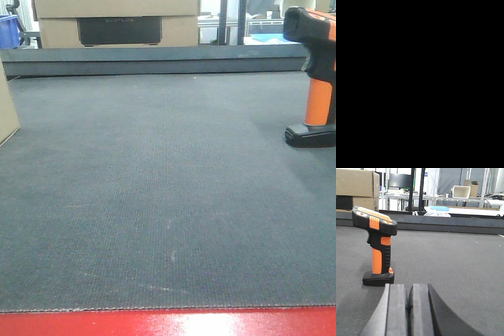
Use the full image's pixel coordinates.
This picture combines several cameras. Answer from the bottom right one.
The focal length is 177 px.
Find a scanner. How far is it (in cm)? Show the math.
Position in the image: (377, 250)
Edges: (374, 211), (374, 285)
Apparent span = 285 - 211 = 74 px
Real span: about 17.6 cm
Distance = focal length * real span / apparent span = 177 * 17.6 / 74 = 42.1 cm
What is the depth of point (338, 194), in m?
0.967
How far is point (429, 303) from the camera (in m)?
0.092
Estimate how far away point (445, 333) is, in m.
0.072
